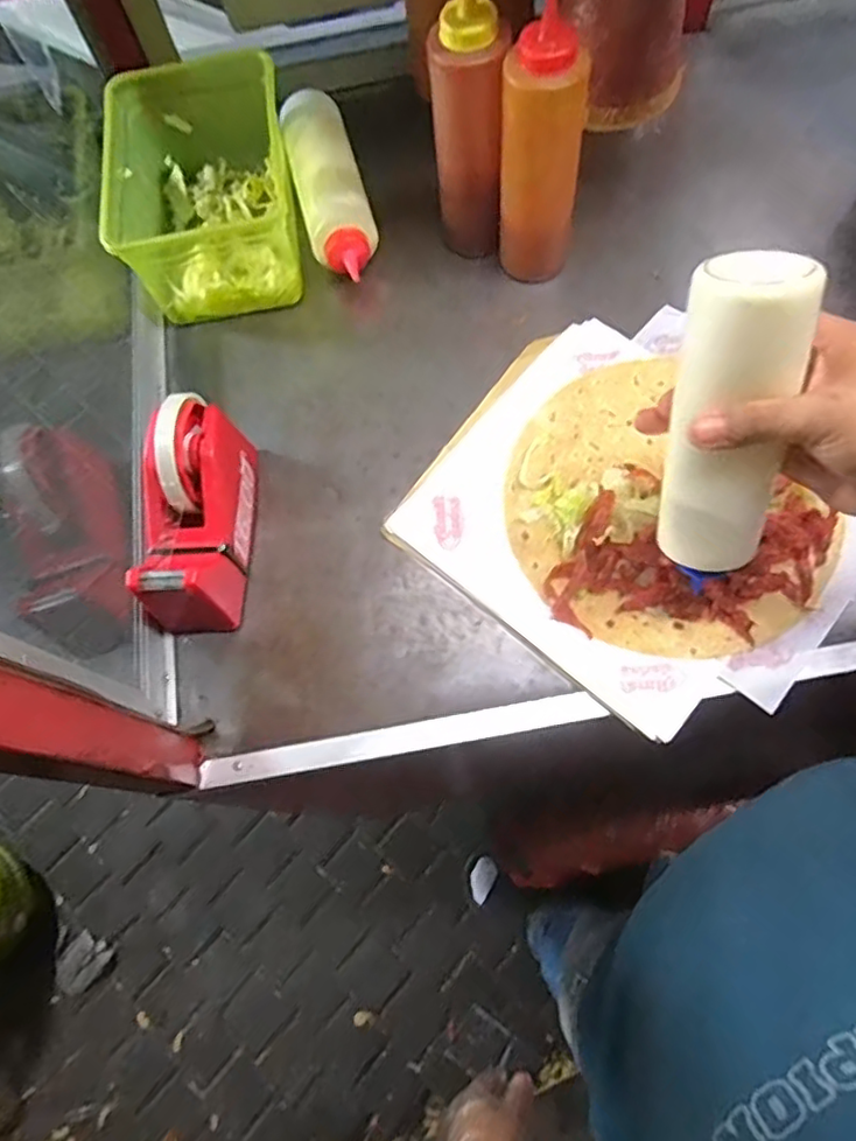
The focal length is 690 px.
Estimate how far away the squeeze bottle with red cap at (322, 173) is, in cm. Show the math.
Opposite edges: (300, 90), (358, 282)
True span ~ 18.7 cm
Apparent span = sqrt((358 - 300)**2 + (282 - 90)**2) = 201 px
Distance from the camera = focal length * true span / apparent span = 690 * 18.7 / 201 = 64.2 cm
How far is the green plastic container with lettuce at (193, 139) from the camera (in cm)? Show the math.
Opposite edges: (200, 57), (200, 323)
True span ~ 24.2 cm
Apparent span = 323 - 57 = 266 px
Distance from the camera = focal length * true span / apparent span = 690 * 24.2 / 266 = 62.8 cm
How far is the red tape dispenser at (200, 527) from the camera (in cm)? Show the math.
Opposite edges: (203, 398), (172, 635)
True span ~ 17.4 cm
Apparent span = sqrt((203 - 172)**2 + (635 - 398)**2) = 239 px
Distance from the camera = focal length * true span / apparent span = 690 * 17.4 / 239 = 50.2 cm
